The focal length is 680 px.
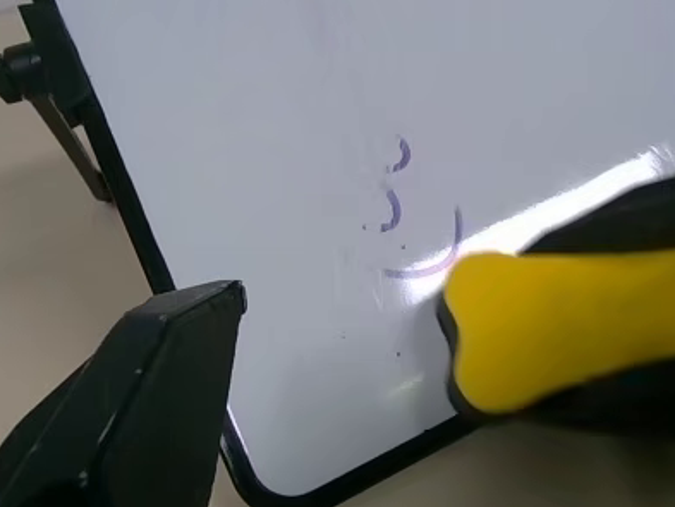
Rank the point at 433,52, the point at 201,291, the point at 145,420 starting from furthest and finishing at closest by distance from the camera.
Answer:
1. the point at 433,52
2. the point at 201,291
3. the point at 145,420

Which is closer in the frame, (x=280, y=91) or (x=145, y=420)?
(x=145, y=420)

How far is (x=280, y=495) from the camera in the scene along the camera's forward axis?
151 mm

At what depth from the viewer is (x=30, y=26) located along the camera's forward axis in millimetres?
175

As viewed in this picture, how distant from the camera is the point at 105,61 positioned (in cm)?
17.8

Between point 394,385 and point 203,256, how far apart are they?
0.178 ft

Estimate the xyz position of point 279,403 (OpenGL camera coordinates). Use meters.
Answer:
(-0.013, -0.034, -0.156)

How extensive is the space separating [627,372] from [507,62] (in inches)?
3.67

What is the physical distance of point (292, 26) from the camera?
0.608ft

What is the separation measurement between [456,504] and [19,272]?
162mm

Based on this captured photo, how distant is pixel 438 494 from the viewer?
0.498ft

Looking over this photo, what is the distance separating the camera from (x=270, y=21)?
18.5cm

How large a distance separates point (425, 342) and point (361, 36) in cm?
8.6

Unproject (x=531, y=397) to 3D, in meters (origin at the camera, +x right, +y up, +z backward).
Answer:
(0.041, -0.031, -0.140)

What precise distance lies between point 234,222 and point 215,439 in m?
0.080

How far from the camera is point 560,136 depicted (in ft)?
0.592

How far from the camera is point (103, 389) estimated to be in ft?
0.233

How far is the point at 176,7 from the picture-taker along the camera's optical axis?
184mm

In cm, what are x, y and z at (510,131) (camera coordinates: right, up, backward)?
(4.7, 3.3, -18.0)

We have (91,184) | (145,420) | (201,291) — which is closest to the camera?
(145,420)

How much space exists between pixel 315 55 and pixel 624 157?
3.49 inches

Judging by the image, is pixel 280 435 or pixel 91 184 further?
pixel 91 184

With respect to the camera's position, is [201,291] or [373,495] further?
[373,495]
